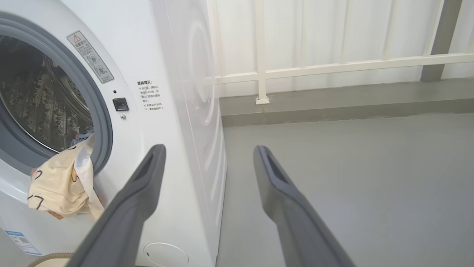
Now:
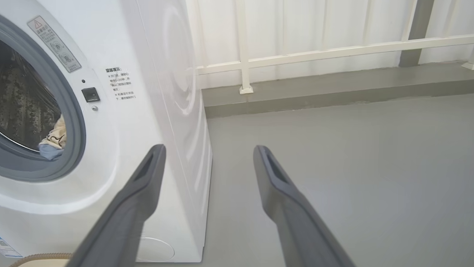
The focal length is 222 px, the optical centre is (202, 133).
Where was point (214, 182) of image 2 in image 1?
[228, 192]
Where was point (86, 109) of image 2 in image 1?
[115, 118]
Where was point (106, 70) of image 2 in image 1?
[138, 83]
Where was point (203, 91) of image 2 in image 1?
[220, 100]
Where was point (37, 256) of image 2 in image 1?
[57, 255]
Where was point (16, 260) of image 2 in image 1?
[36, 258]
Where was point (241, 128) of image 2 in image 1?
[256, 139]
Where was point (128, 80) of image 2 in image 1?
[157, 92]
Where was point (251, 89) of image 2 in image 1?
[267, 100]
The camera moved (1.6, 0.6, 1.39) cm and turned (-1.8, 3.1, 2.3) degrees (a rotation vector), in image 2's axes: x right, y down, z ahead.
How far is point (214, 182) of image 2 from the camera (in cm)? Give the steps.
Same point in image 1: (228, 192)
Lens distortion: small
Without the rotation = (228, 192) rotated by (1.8, -3.1, -2.3) degrees = (218, 183)
Parallax in x = 218 − 214 = 4 px, too small to triangulate
Depth ≈ 79.1 cm
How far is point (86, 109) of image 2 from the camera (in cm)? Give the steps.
Same point in image 1: (115, 118)
Lens distortion: small
Without the rotation = (115, 118) rotated by (1.8, -3.1, -2.3) degrees = (100, 114)
Parallax in x = 100 − 86 = 14 px
Pixels from centre = 100 − 202 = -102 px
Depth = (focal length × move right − pixels from centre × move ahead) ÷ parallax = (222 × 1.6 − (-102) × 1.39) ÷ 14 = (355.2 − (-141.78)) ÷ 14 = 496.98 ÷ 14 = 35.5 cm
